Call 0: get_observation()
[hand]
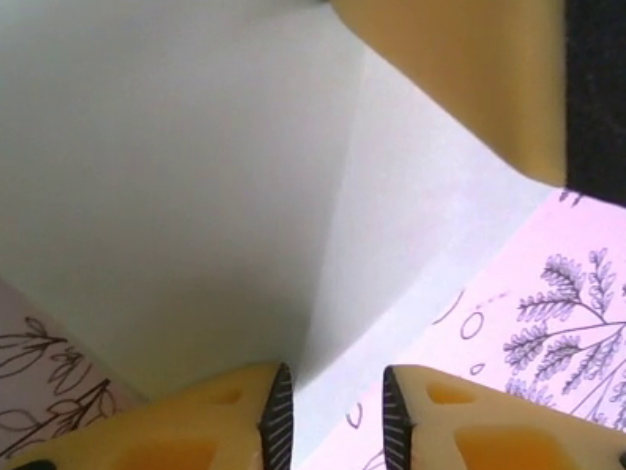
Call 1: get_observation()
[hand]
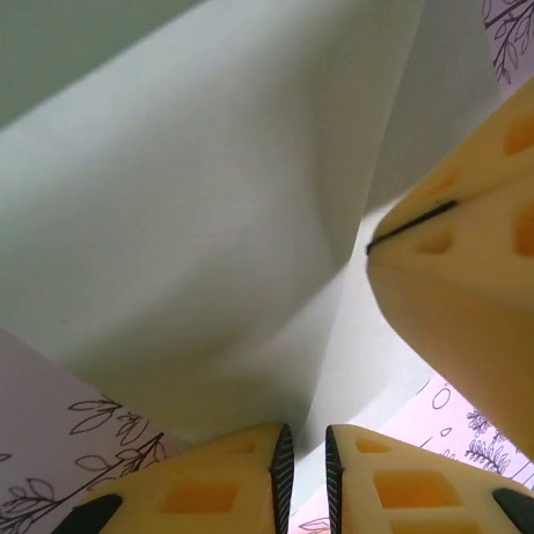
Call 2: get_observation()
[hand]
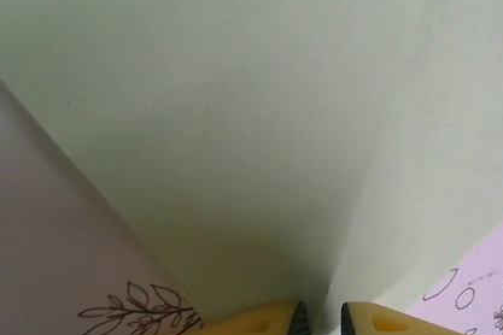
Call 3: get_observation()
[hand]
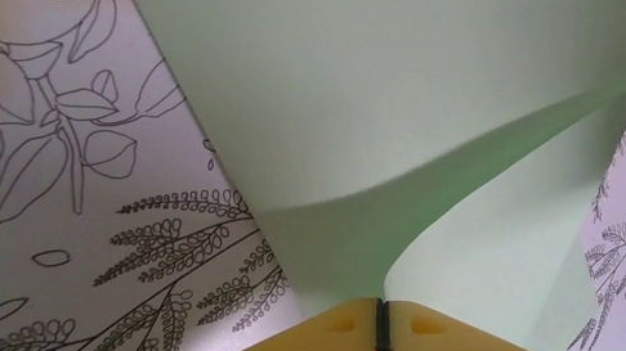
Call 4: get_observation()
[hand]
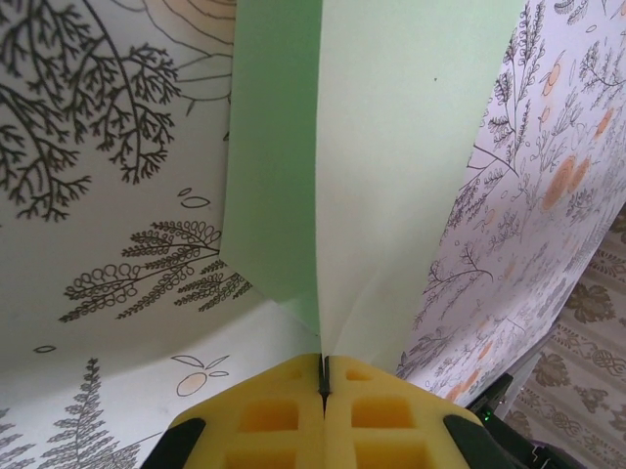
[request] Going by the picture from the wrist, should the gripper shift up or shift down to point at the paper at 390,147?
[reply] Up.
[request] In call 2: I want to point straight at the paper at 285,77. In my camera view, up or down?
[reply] Up.
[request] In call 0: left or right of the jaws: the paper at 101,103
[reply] Left.
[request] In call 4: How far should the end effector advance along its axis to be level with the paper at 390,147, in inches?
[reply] ~1.2 inches.
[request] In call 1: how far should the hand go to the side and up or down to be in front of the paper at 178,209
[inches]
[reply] 0.8 inches to the left, 2.0 inches up.
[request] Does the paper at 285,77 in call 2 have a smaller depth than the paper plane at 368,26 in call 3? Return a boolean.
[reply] True
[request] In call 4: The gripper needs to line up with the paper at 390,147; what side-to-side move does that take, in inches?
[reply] 0.7 inches to the right.
